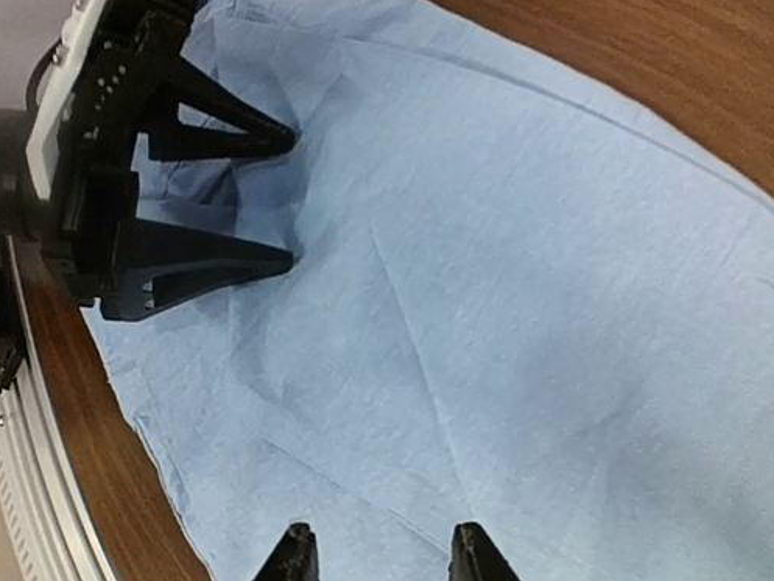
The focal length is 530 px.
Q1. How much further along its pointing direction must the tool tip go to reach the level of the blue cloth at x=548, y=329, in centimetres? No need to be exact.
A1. 8 centimeters in the pointing direction.

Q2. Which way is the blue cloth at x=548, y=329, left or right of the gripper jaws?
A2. For the blue cloth at x=548, y=329, it's right.

